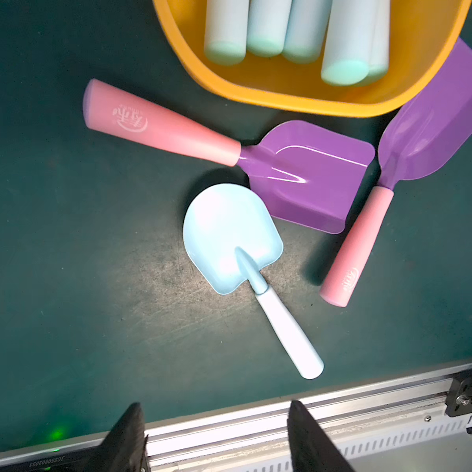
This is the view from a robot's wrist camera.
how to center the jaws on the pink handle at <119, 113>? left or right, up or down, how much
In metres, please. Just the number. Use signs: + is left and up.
[0.059, 0.084]
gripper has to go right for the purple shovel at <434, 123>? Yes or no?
yes
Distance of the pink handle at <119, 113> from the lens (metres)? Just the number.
0.159
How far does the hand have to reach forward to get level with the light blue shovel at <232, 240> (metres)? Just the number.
0.139
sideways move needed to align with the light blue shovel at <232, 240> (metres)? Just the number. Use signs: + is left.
-0.013
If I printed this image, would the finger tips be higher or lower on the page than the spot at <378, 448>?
higher
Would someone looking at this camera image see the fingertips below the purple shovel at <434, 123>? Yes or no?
yes
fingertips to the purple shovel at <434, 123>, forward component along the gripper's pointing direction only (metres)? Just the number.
0.177
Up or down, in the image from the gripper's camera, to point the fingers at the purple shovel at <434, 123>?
up
